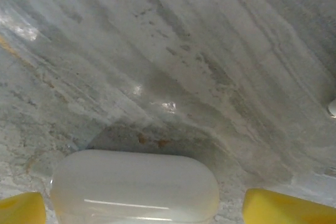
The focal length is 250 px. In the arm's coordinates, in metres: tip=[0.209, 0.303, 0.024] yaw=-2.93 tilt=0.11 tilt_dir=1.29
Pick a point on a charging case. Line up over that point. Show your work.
Charging case: at (134, 200)
Going straight down, the gripper lands at: (144, 202)
Gap right in the image ~ -0.002 m
Gap up in the image ~ 0.013 m
Image right, in the arm's axes = (cos(yaw), sin(yaw)) = (cos(-2.93), sin(-2.93)) = (-0.978, -0.210)
Image up, in the arm's axes = (-sin(yaw), cos(yaw)) = (0.210, -0.978)
Move = gap right * image right + gap up * image up = -0.002 * (-0.978, -0.210) + 0.013 * (0.210, -0.978) = (0.005, -0.012) m
New position = tip + move = (0.209, 0.303) + (0.005, -0.012) = (0.214, 0.291) m
Distance to move = sqrt(0.005**2 + (-0.012)**2) = 0.013 m
Lined up before the move (within 0.02 m)? 0.013 < 0.02, so yes
